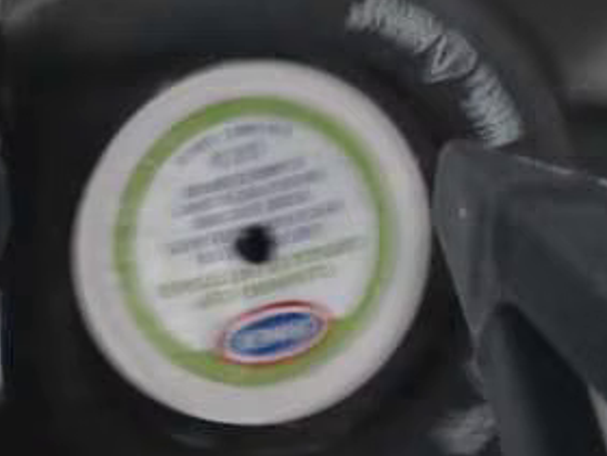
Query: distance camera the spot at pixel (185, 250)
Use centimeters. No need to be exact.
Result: Estimated at 20 cm.
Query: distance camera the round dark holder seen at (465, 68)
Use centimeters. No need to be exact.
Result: Estimated at 21 cm.
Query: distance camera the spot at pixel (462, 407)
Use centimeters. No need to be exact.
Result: Estimated at 21 cm.
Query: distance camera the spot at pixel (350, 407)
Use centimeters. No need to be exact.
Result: Estimated at 21 cm.
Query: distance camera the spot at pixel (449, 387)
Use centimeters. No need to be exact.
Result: Estimated at 21 cm.
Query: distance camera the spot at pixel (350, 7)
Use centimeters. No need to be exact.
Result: Estimated at 21 cm.
